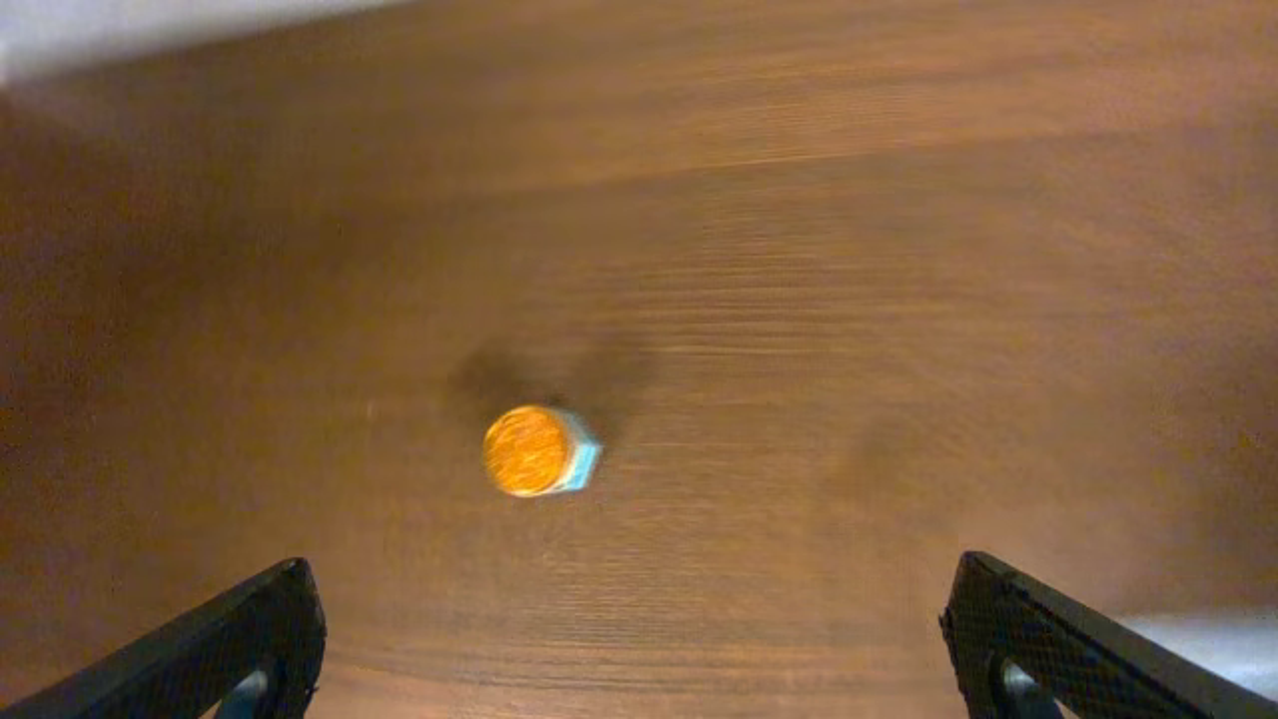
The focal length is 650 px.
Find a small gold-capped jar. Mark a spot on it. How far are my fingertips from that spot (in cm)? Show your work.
Where the fingertips would meet: at (633, 591), depth ≈ 9.5 cm
Small gold-capped jar: at (540, 442), depth ≈ 30.4 cm
Forward = object depth − fingertip depth = 30.4 − 9.5 = 20.9 cm
Right of the fingertips ≈ -4.6 cm
Down from the fingertips ≈ 0.4 cm
Total distance = √(forward² + right² + down²) = √(20.9² + (-4.6)² + 0.4²) = 21.4 cm
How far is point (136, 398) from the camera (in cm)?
42.9
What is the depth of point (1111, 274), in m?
0.30
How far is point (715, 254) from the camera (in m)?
0.35
